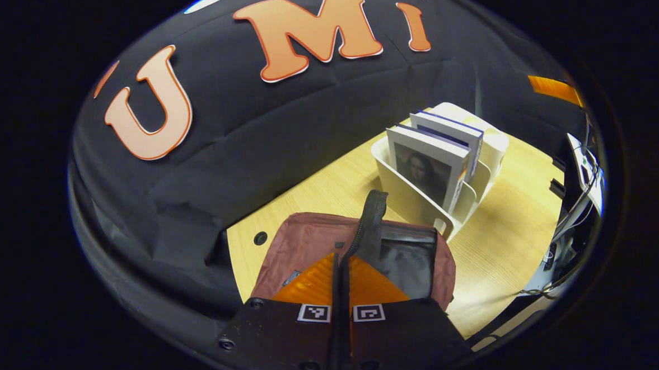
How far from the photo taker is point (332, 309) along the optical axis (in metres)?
0.071

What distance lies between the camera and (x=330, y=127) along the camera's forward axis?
0.526 meters

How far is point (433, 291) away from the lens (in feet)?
0.789

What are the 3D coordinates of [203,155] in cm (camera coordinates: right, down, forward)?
(-31.9, -8.4, 36.7)

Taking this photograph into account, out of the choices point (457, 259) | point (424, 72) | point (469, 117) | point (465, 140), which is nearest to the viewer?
point (465, 140)

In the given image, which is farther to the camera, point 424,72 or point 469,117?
point 424,72

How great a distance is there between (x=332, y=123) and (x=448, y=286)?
0.563 meters

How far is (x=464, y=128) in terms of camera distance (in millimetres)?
236

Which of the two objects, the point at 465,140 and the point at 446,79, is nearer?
the point at 465,140

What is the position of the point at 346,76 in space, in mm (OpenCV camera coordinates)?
(44, -340, 410)

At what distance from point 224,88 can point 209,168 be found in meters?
0.239

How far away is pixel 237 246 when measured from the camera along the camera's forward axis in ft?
1.757

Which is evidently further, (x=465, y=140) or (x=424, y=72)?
(x=424, y=72)

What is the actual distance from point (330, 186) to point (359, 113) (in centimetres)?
29.5

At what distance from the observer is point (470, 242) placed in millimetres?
302

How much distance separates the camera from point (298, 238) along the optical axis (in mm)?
385

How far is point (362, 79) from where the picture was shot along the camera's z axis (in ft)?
1.448

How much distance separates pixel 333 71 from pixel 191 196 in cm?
56.3

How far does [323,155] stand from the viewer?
0.597 metres

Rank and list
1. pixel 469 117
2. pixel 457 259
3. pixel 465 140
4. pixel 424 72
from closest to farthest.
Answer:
1. pixel 465 140
2. pixel 457 259
3. pixel 469 117
4. pixel 424 72

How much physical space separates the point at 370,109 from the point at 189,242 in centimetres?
79.6

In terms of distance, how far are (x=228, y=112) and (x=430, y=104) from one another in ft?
2.832

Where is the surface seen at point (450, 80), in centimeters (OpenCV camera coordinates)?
(64.5, -64.4, 63.6)
